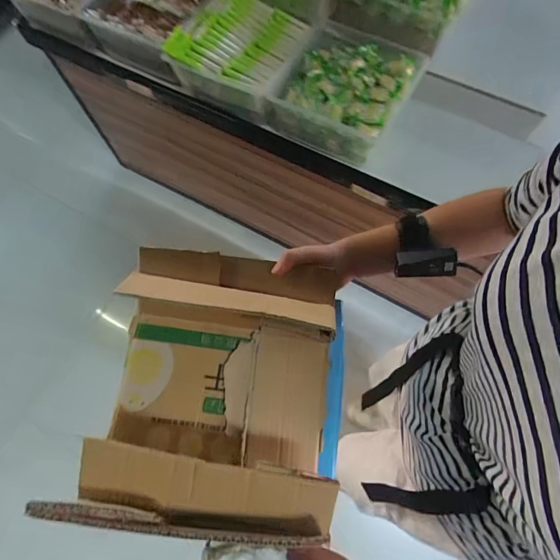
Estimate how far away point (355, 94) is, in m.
0.866
